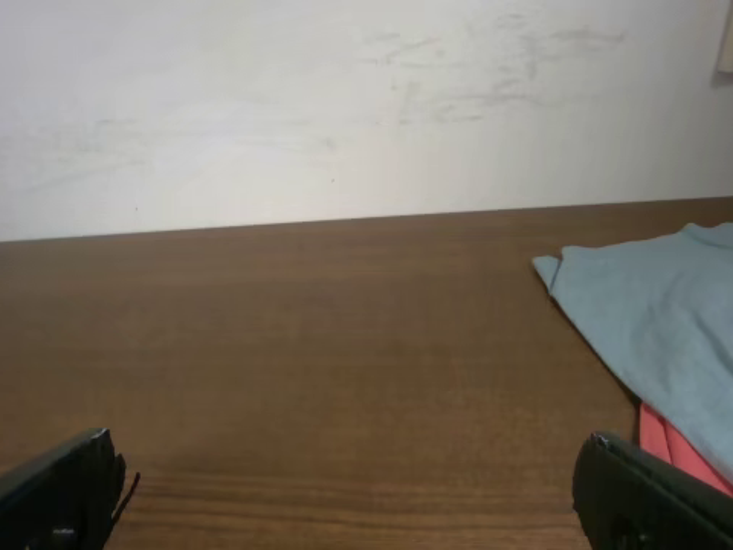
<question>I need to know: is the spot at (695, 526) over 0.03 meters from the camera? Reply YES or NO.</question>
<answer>YES</answer>
